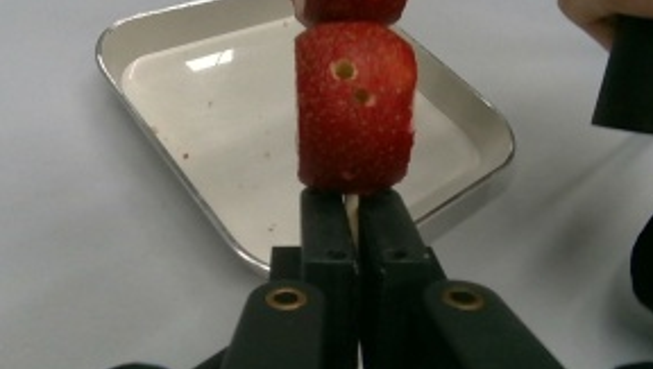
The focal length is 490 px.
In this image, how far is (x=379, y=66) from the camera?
0.09 meters

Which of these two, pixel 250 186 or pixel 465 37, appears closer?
pixel 250 186

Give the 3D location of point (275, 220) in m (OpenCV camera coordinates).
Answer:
(-0.020, 0.014, 0.188)

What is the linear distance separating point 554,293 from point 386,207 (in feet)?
0.47

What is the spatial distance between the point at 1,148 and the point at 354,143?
158 mm

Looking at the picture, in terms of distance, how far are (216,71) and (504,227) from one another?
150 millimetres

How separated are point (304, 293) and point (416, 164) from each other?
0.539 feet

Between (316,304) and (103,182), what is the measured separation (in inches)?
5.56

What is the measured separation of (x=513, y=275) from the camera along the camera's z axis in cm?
20.6

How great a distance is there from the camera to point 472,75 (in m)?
0.29

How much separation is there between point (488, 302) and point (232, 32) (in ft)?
0.72

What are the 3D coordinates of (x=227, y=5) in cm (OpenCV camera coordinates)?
(-5.0, -9.0, 24.6)

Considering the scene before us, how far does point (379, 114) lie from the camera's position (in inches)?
3.44

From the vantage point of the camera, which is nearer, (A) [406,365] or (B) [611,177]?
(A) [406,365]

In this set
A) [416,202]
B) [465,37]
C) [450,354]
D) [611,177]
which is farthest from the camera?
[465,37]

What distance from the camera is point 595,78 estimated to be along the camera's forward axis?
0.32 m

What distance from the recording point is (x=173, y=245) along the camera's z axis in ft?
0.57

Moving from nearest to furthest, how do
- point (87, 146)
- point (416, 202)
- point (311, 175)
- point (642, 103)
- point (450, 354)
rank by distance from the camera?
point (450, 354)
point (311, 175)
point (642, 103)
point (87, 146)
point (416, 202)

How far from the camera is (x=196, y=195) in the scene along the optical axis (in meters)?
0.17

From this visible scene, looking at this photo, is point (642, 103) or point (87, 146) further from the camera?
point (87, 146)

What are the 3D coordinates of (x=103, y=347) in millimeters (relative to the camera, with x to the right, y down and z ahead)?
(-69, 50, 145)

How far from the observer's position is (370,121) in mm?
87

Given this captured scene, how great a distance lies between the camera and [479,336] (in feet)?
0.21
